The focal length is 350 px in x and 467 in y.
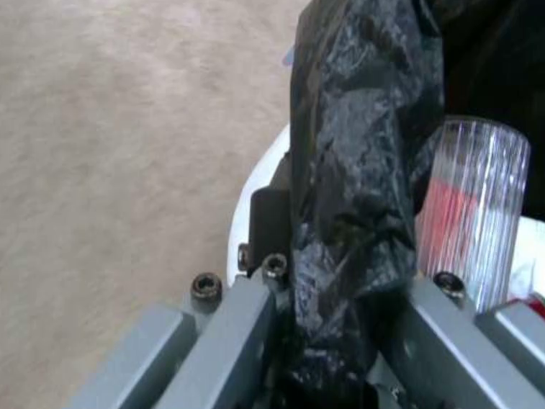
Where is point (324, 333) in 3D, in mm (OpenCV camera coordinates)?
(13, 25, 93)

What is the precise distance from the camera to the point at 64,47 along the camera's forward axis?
482 mm

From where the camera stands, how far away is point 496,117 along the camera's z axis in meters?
0.161

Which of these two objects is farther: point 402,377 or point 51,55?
point 51,55

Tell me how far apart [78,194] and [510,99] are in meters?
0.444

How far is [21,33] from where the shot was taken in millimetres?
467

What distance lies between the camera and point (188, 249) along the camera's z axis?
1.506 feet

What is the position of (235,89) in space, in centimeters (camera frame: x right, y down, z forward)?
(-6.0, -13.9, 56.0)

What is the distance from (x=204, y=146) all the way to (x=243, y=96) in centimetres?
10.0

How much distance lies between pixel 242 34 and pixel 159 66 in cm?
15.6

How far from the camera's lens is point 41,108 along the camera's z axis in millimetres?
447

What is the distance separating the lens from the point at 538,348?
87 millimetres

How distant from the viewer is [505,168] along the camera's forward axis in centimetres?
15.5

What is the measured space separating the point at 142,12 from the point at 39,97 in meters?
0.185

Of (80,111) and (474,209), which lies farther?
(80,111)

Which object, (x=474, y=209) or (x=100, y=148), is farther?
(x=100, y=148)

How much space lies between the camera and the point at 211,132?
523mm

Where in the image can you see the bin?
[356,161]
